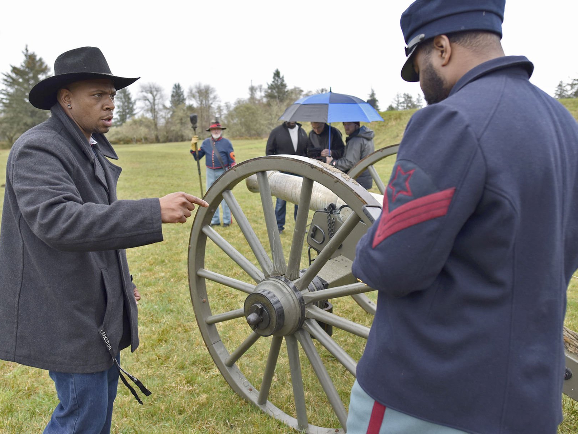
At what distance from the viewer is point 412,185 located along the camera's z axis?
1049 millimetres

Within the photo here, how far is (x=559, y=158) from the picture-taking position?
3.48ft

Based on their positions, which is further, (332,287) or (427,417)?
(332,287)

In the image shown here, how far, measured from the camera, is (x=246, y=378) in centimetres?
316

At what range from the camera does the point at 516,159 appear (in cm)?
101

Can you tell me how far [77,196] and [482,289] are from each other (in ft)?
4.68

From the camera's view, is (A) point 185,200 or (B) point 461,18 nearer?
(B) point 461,18

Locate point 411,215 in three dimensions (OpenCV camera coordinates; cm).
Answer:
(28, 0, 105)

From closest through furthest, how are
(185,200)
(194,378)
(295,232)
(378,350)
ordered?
1. (378,350)
2. (185,200)
3. (295,232)
4. (194,378)

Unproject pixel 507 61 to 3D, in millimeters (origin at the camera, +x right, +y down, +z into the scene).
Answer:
(530, -375, 1118)

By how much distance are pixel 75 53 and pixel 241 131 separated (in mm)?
40239

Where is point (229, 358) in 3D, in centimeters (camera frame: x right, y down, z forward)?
(-37, 87, 285)

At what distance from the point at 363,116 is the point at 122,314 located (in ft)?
14.1

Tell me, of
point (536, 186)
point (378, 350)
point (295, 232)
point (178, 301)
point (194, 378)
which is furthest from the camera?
point (178, 301)

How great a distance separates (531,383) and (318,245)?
171cm

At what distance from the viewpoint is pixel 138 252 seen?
6509 millimetres

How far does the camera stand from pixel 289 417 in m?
2.65

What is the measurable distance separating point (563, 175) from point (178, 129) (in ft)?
152

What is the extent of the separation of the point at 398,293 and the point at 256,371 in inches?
98.1

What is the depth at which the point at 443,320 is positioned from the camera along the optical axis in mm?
1128

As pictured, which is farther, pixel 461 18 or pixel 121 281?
pixel 121 281

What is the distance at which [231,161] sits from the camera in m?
7.71

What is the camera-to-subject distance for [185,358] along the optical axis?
3.52 m
